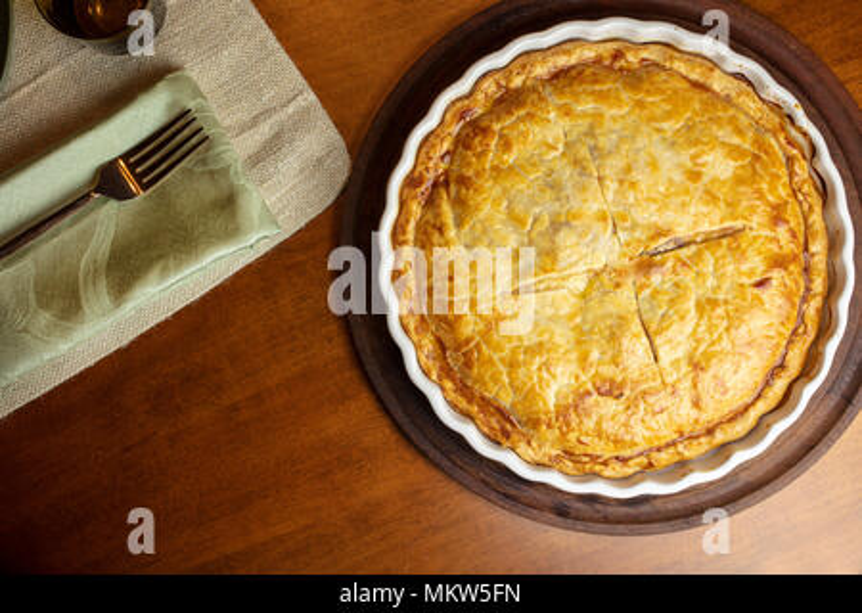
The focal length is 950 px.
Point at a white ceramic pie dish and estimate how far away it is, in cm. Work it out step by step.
Location: (818, 347)
Edge pixels: (569, 22), (707, 481)
Size in pixels = √((707 - 569)² + (481 - 22)²) = 479 px
Physical size ≈ 27.3 cm
Distance from the camera = focal length · physical size / size in pixels = 950 · 27.3 / 479 = 54.1 cm
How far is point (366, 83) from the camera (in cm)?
58.8
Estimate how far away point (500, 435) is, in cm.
55.0
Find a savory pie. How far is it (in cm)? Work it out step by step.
Location: (619, 255)
Edge pixels: (589, 45), (646, 466)
Size in pixels = √((646 - 589)² + (466 - 45)²) = 425 px
Physical size ≈ 24.1 cm
Distance from the camera = focal length · physical size / size in pixels = 950 · 24.1 / 425 = 53.9 cm
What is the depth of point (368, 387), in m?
0.588
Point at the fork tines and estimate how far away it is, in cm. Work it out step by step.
Location: (165, 150)
Edge pixels: (135, 175), (198, 123)
Size in pixels = √((198 - 135)² + (175 - 123)²) = 82 px
Physical size ≈ 4.7 cm
Distance from the camera = focal length · physical size / size in pixels = 950 · 4.7 / 82 = 54.5 cm
